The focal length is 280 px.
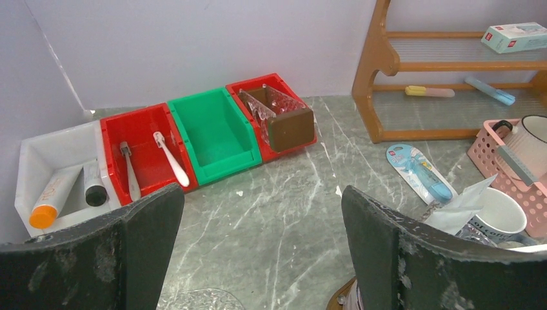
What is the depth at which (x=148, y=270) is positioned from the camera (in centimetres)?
10.8

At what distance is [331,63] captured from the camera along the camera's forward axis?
64.1 centimetres

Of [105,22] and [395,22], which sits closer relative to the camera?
[105,22]

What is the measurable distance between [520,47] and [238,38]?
562 mm

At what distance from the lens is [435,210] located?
0.882ft

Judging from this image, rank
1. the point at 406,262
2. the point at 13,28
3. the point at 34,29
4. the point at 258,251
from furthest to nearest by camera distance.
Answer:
the point at 34,29 > the point at 13,28 > the point at 258,251 > the point at 406,262

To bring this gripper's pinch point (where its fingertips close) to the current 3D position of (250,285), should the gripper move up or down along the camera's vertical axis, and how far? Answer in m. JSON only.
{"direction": "down", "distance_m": 0.164}

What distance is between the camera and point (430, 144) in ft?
1.944

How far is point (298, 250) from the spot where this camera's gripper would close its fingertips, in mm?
312

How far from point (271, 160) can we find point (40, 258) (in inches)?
19.51

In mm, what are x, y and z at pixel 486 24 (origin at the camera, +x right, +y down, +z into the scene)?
(471, -292, 606)

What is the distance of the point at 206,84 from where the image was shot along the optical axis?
646 millimetres

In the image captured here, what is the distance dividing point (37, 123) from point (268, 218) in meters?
0.451

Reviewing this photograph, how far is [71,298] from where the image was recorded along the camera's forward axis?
67 mm

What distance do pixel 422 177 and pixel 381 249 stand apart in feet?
1.611

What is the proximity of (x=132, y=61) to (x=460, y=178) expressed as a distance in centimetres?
70.6

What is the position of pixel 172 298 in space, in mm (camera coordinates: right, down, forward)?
(-137, 194, 379)

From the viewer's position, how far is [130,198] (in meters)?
0.431

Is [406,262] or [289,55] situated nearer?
[406,262]

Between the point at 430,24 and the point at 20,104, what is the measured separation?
31.60 inches

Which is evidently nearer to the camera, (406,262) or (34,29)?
(406,262)

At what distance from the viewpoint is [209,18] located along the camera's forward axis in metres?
0.541

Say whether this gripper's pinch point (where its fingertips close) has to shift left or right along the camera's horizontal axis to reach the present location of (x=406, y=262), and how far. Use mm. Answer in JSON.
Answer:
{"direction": "right", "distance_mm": 43}

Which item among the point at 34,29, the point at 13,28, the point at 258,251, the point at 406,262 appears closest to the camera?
the point at 406,262

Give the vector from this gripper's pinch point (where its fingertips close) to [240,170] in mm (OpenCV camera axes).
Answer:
(-54, 9, 379)

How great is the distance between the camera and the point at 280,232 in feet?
1.473

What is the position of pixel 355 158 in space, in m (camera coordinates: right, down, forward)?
(0.167, 0.004, 0.561)
